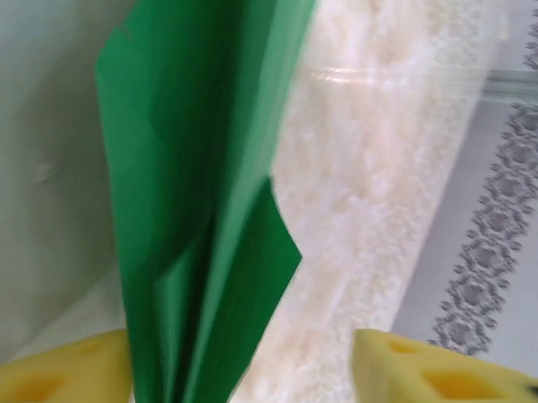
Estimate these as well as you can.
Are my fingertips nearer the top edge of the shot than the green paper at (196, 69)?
No.
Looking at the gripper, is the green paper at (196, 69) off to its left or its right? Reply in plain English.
To grasp the green paper at (196, 69), the jaws have to slide left.
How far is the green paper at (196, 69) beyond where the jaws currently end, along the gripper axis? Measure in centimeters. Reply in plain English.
Measured along the approach axis, the fingertips are short of the green paper at (196, 69) by 2.9 cm.
